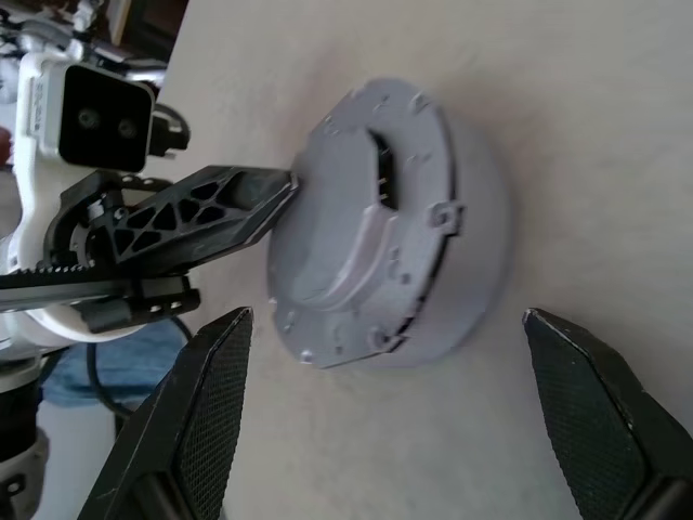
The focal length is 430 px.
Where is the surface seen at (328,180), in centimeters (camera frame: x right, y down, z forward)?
(-0.4, -2.3, 12.8)

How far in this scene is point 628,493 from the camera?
2.45 inches

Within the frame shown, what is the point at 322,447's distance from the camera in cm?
19.6

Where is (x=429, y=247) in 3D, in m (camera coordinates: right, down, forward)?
(0.021, -0.002, 0.101)

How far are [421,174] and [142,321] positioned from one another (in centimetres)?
11.9

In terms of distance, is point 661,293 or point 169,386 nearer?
point 169,386

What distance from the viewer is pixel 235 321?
0.298 feet

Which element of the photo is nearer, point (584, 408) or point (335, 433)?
point (584, 408)

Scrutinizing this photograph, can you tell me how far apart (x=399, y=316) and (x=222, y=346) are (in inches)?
1.77

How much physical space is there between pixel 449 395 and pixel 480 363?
0.018m

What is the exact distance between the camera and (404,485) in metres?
0.155

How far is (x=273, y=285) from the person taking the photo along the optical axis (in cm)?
15.0

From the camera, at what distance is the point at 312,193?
136mm

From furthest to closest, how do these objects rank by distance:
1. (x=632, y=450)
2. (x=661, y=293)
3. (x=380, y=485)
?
(x=380, y=485)
(x=661, y=293)
(x=632, y=450)

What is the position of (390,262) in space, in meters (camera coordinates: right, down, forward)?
(0.013, 0.001, 0.110)

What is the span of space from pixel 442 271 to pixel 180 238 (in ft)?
0.285

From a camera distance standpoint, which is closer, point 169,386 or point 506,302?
point 169,386

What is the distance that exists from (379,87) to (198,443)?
10.7 cm

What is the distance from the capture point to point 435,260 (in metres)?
0.101

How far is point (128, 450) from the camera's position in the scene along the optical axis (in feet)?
0.202

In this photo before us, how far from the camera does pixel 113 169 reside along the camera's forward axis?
186mm

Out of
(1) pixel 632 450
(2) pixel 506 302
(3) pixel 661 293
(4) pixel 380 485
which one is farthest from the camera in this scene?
(4) pixel 380 485

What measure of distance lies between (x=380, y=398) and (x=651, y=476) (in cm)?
12.0
